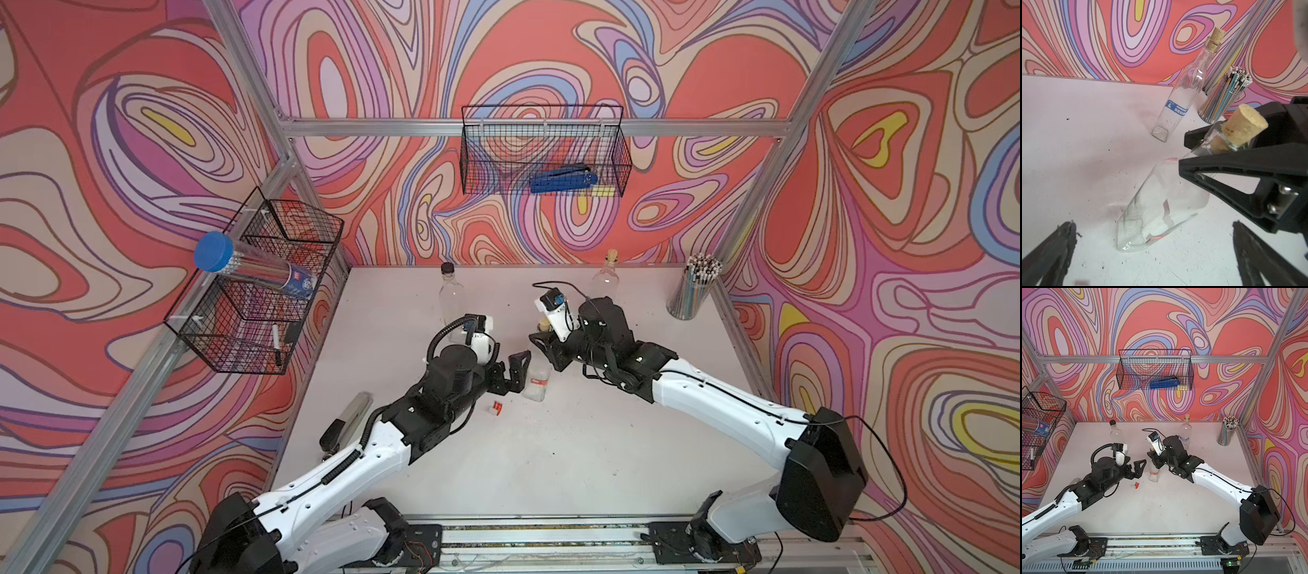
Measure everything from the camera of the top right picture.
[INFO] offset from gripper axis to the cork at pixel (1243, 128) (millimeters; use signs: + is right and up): [65, 44]
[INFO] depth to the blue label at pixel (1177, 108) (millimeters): 380
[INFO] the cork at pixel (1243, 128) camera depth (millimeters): 112
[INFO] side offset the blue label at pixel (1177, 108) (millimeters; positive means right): 62
